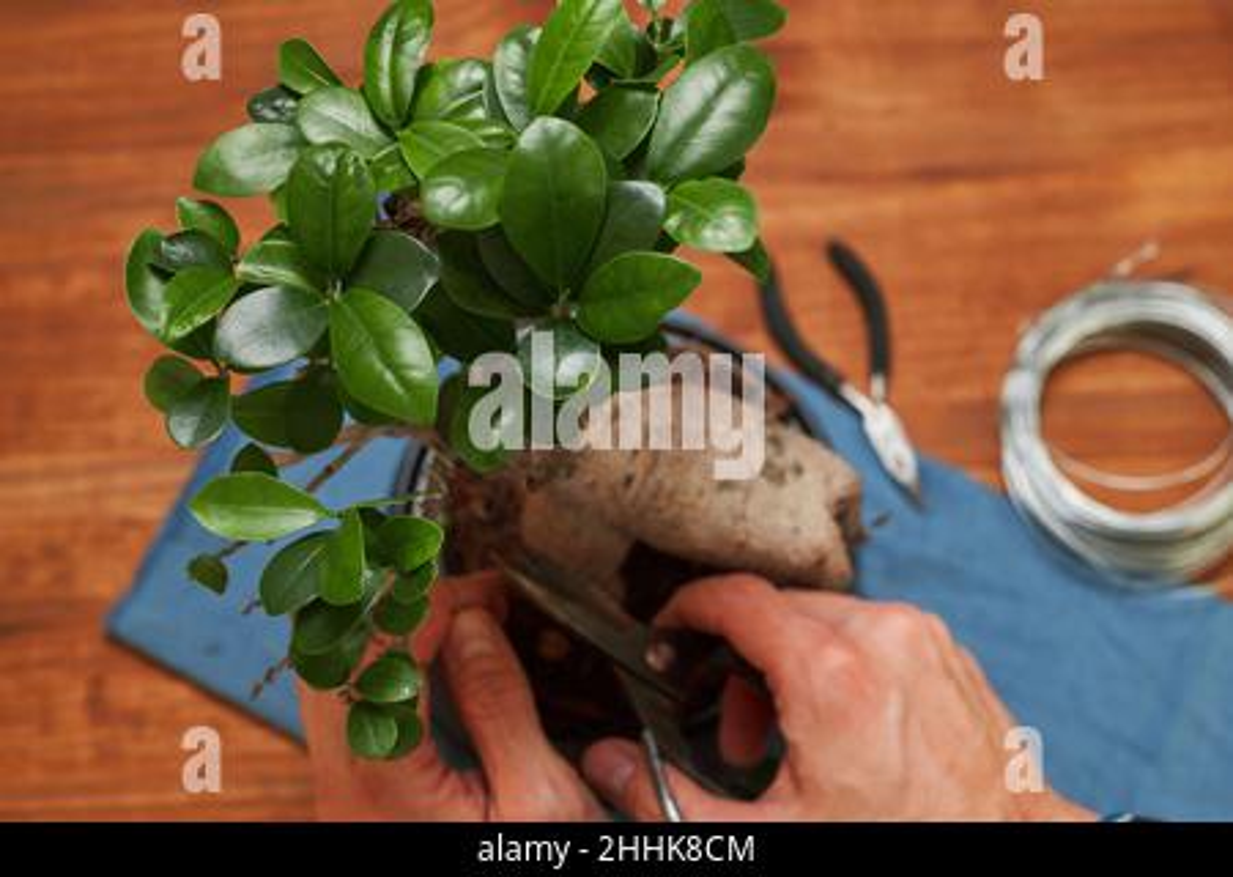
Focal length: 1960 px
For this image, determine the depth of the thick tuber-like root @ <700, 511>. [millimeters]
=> 640 mm from the camera.
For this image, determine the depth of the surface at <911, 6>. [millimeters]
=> 809 mm from the camera.
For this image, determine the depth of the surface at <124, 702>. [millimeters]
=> 745 mm from the camera.
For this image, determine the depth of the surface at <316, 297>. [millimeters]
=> 478 mm from the camera.
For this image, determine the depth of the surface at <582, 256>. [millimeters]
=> 479 mm from the camera.
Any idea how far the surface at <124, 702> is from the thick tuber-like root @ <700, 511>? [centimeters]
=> The distance is about 25.0 cm.
